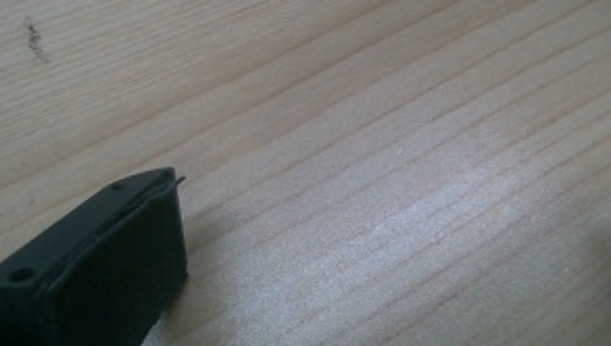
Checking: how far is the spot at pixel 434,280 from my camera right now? 9.5 cm.
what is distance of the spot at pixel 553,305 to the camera 9.1 cm.
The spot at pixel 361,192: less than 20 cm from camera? Yes.
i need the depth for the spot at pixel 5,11 13.9 cm.
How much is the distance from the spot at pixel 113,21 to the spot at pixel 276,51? 4.8 cm.
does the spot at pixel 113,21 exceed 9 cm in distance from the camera Yes.
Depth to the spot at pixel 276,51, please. 12.4 cm.
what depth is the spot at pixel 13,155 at 11.8 cm.
